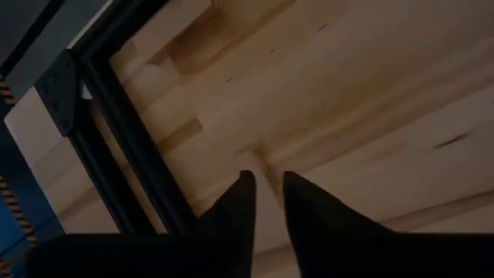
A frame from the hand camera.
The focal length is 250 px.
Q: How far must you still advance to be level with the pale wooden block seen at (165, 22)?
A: Around 118 millimetres to go.
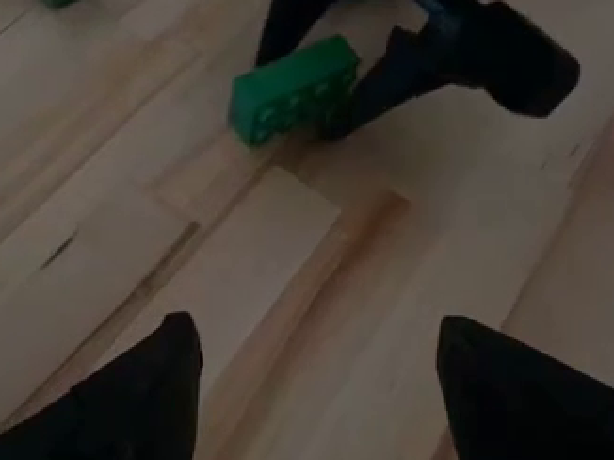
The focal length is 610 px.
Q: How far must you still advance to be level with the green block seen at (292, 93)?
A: Around 185 millimetres to go.
